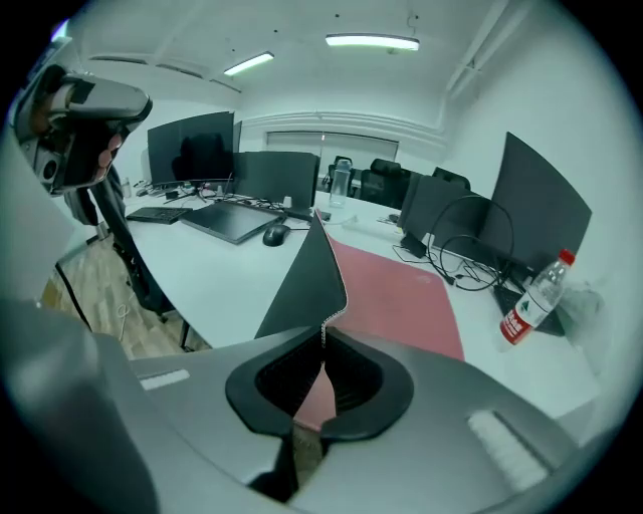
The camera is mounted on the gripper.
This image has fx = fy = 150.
Give me the range from the camera to the surface at (219, 342).
It's roughly 17.0 cm from the lens.
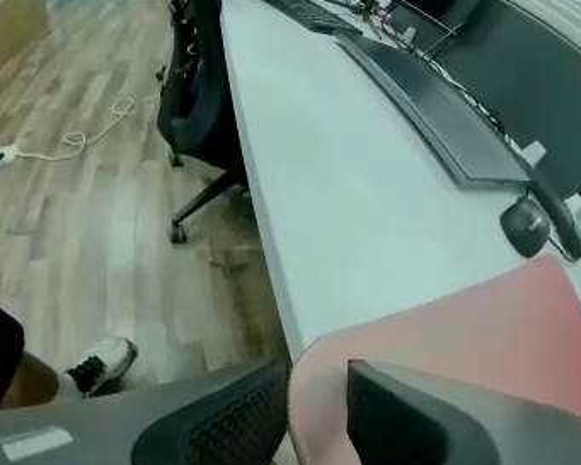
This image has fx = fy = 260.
Give me the range from the camera to the surface at (368, 41).
It's roughly 37.0 cm from the lens.
